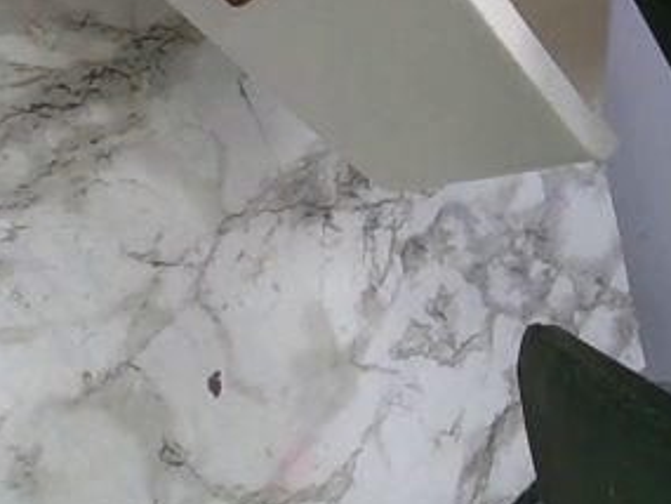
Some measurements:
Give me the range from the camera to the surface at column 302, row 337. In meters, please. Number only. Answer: 0.40
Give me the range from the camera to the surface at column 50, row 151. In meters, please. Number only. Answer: 0.30
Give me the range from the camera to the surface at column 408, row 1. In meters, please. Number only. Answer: 0.24
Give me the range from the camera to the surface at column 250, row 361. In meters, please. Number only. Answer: 0.37
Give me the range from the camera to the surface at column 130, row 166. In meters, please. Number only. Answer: 0.33
